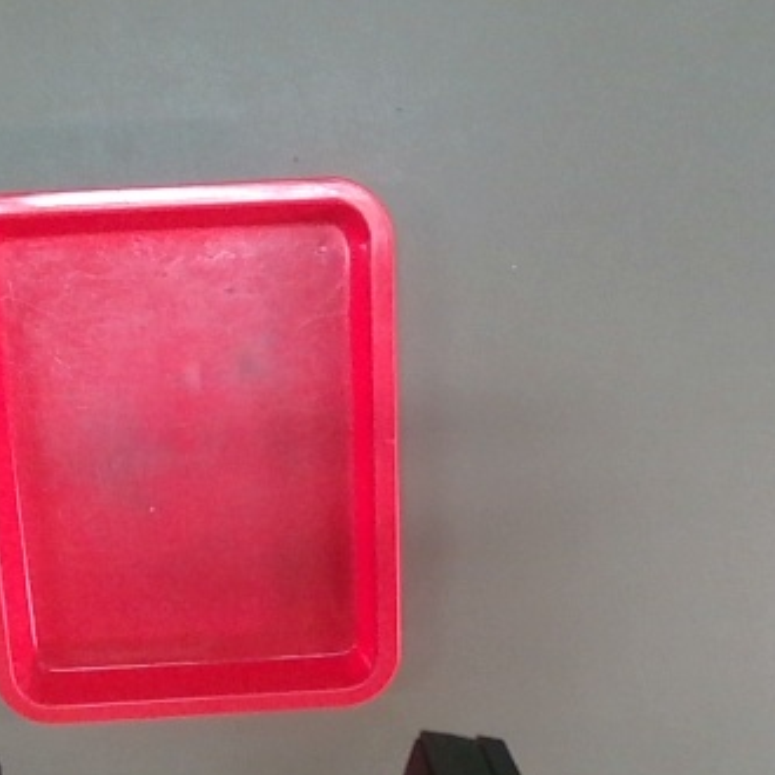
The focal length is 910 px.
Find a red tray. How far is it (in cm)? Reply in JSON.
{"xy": [174, 355], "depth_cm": 56.8}
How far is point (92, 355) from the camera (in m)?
0.566
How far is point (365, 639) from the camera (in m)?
0.607
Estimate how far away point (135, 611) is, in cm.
60.6
